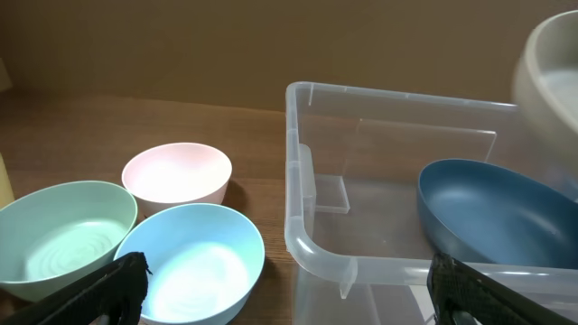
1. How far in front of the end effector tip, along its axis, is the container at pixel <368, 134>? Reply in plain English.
About 29.9 centimetres, forward only.
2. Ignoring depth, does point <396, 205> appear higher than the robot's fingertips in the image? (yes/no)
Yes.
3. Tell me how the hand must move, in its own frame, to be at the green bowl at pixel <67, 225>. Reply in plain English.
Move the gripper 22.8 centimetres to the left, 11.6 centimetres down and 16.8 centimetres forward.
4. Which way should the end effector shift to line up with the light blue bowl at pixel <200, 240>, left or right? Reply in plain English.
Hmm, left.
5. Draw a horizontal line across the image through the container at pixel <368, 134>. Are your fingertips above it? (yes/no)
No.
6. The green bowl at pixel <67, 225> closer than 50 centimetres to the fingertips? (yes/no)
Yes.
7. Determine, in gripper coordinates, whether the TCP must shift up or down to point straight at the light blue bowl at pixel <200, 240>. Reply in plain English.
Move the gripper down.
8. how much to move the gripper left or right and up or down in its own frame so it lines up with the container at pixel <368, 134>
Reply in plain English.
In the end effector's frame, pointing the fingers straight at the container at pixel <368, 134> calls for a shift of 10.5 centimetres to the right and 6.7 centimetres down.
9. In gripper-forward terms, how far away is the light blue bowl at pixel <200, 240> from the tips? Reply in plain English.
That'd be 16.2 centimetres.
